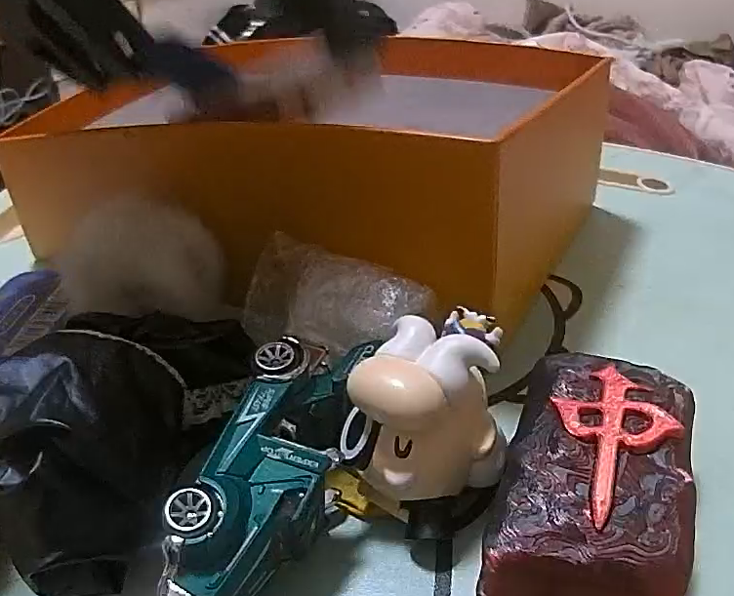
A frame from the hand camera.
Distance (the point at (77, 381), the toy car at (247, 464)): 5 cm
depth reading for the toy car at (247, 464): 12 cm
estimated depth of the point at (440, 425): 12 cm
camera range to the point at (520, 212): 16 cm
